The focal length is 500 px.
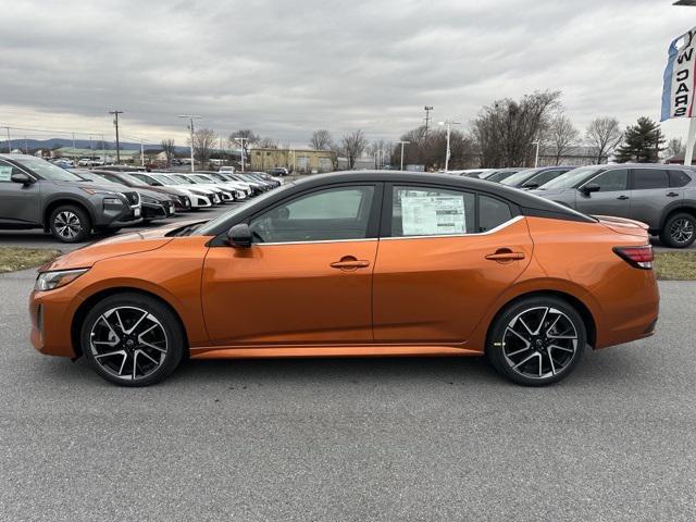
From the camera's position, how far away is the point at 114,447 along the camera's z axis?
2906 millimetres

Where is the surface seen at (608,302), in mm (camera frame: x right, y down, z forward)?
(1868, 300, 3621)

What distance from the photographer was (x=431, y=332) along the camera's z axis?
363 cm

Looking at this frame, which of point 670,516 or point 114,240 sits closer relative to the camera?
point 670,516

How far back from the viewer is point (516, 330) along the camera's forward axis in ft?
12.0

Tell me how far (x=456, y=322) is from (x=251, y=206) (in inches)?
66.7

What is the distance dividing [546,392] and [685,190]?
28.3ft

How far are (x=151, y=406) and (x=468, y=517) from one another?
2.16 meters

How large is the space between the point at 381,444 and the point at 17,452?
2.05m

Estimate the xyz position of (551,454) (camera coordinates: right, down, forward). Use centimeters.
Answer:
(116, 110, 287)

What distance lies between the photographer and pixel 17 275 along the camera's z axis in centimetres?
734

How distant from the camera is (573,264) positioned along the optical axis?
358cm

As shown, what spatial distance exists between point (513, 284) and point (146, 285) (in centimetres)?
255

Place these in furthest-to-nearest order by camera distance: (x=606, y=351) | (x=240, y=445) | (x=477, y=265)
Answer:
(x=606, y=351), (x=477, y=265), (x=240, y=445)

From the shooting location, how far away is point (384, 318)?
357 centimetres

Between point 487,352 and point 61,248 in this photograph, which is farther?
point 61,248

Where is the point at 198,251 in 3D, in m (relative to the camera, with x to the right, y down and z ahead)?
(-1.04, -0.06, 3.52)

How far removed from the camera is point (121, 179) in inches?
635

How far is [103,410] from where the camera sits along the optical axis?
3332 mm

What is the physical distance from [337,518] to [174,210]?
15543 mm

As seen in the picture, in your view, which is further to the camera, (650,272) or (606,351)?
(606,351)

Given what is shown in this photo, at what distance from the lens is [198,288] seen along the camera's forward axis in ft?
11.4

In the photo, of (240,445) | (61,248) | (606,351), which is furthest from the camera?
(61,248)
